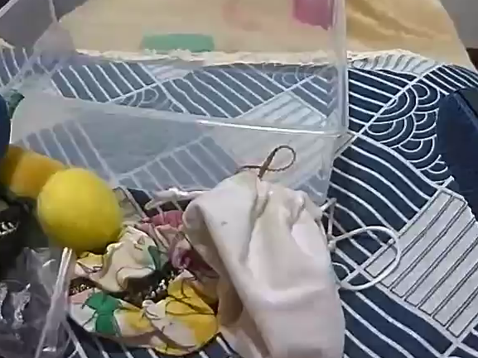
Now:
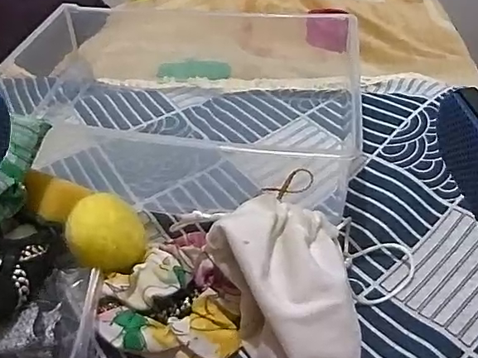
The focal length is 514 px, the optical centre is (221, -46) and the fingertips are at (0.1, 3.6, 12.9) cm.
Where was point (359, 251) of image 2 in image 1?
[343, 234]
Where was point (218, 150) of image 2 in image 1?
[198, 125]
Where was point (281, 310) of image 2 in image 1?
[260, 297]
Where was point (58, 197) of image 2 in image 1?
[30, 171]
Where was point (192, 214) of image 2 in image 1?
[169, 191]
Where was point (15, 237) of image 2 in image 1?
out of view
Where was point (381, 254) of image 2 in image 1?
[366, 237]
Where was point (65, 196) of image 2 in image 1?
[38, 170]
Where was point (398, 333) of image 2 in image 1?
[383, 321]
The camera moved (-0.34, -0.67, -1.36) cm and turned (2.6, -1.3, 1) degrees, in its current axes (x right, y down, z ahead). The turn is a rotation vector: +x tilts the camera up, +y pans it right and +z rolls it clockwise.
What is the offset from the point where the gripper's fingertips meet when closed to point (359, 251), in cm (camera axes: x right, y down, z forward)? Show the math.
In image 1: (343, 234)
Lens distortion: too large to triangulate
Depth by eye ≈ 26.4 cm
Right of the camera ≈ 8.3 cm
Down from the camera ≈ 18.0 cm
From the fingertips = (right, down, depth) - fingertips = (8.3, 18.0, 26.4) - (0.1, 3.6, 12.9) = (8.2, 14.4, 13.5) cm
Between the fingers? no
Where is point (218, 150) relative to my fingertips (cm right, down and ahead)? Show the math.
In image 1: (198, 125)
Lens distortion: too large to triangulate
Depth by eye ≈ 26.8 cm
Right of the camera ≈ -0.2 cm
Down from the camera ≈ 10.8 cm
From the fingertips = (right, down, depth) - fingertips = (-0.2, 10.8, 26.8) - (0.1, 3.6, 12.9) = (-0.3, 7.2, 13.9) cm
Between the fingers? no
